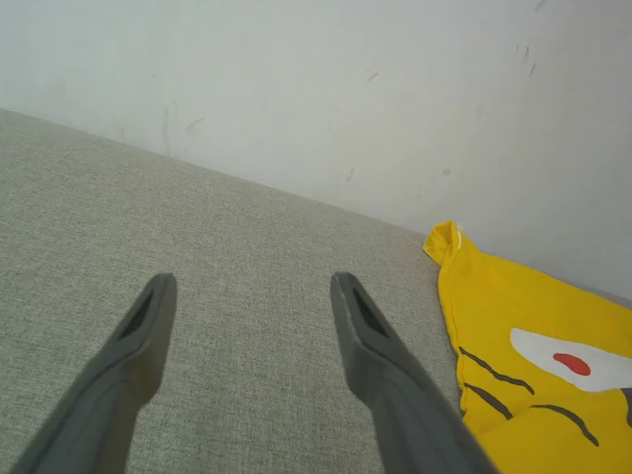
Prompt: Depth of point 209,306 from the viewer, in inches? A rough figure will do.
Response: 9 inches

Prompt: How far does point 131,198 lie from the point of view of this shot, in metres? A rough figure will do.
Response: 0.29 metres

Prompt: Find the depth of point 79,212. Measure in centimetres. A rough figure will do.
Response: 25 centimetres

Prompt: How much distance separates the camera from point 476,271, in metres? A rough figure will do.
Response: 0.38 metres

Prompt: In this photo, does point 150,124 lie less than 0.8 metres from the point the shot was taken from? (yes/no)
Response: yes

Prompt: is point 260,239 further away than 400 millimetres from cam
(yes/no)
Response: no

